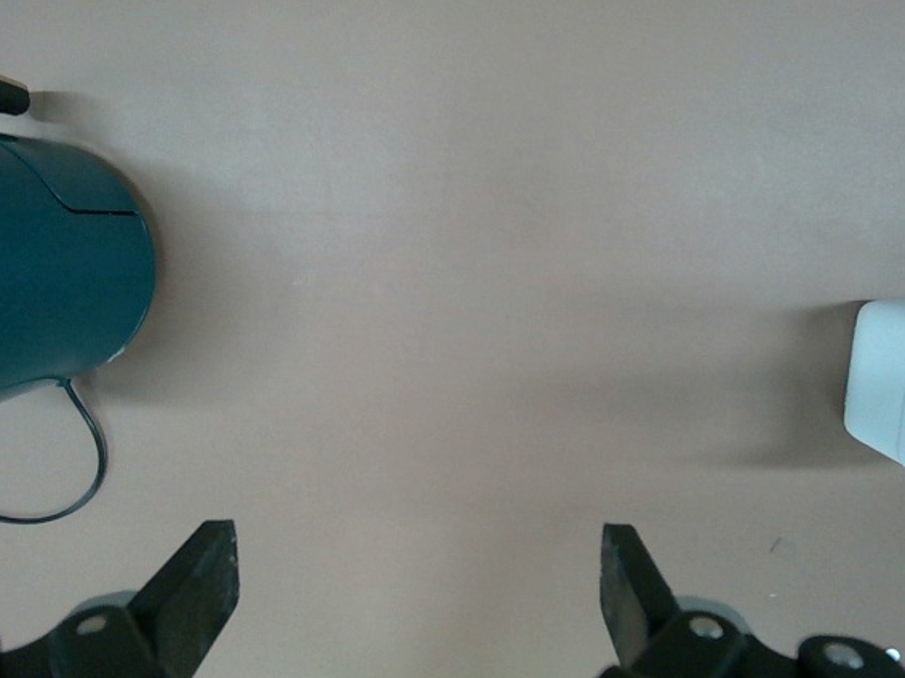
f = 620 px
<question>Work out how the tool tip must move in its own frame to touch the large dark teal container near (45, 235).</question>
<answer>left 11.6 in / up 4.2 in / forward 11.8 in</answer>
